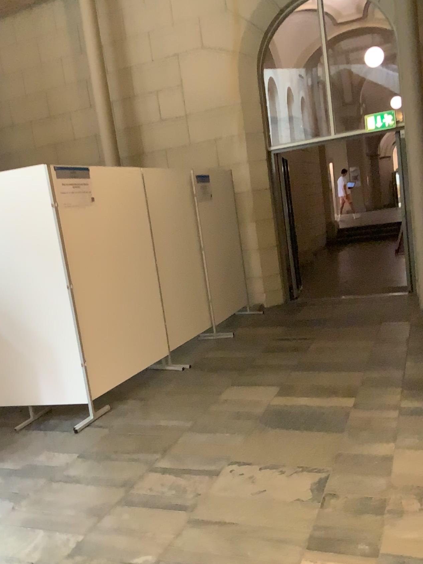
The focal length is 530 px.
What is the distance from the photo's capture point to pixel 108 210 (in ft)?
14.6

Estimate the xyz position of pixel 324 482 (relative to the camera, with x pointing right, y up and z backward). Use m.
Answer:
(0.58, -1.03, -2.72)

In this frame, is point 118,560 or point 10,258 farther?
point 10,258

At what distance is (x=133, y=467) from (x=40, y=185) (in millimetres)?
2091

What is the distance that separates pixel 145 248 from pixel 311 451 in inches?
99.0

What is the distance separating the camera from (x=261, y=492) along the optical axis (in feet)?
8.89

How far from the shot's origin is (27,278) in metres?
4.03

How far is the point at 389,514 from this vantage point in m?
2.39

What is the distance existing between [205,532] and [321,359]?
252 centimetres

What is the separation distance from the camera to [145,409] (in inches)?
163

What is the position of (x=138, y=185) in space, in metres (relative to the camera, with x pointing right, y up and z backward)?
(-0.66, 0.87, -4.80)

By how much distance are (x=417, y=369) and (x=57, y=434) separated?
9.11 ft

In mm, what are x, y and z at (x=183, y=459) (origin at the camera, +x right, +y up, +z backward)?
(-169, -1072, -3191)

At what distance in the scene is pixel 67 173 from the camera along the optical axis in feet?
13.4

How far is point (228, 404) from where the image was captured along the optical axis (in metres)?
3.99

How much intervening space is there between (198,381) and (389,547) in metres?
2.58

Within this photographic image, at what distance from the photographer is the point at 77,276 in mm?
4064

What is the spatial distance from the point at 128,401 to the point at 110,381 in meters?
0.22

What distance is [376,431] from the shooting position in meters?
3.22
